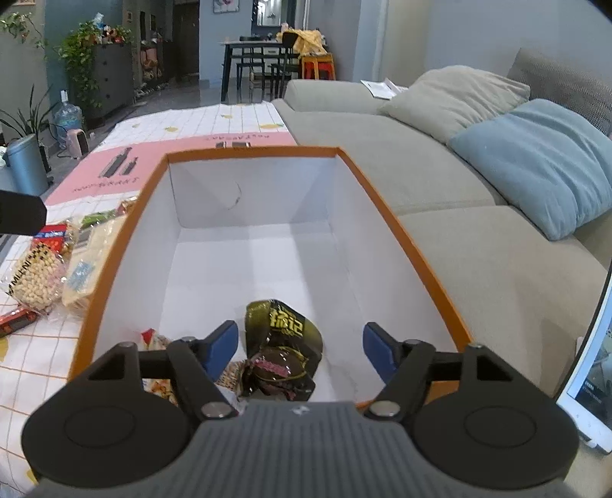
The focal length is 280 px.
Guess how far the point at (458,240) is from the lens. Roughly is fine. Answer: 39 cm or so.
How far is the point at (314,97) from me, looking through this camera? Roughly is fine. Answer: 99 cm from the camera.
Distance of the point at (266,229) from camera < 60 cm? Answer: Yes
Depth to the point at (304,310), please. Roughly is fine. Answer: Estimated at 28 cm.
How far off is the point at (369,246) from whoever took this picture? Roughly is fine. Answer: 26 cm, roughly.
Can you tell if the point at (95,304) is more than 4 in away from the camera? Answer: Yes
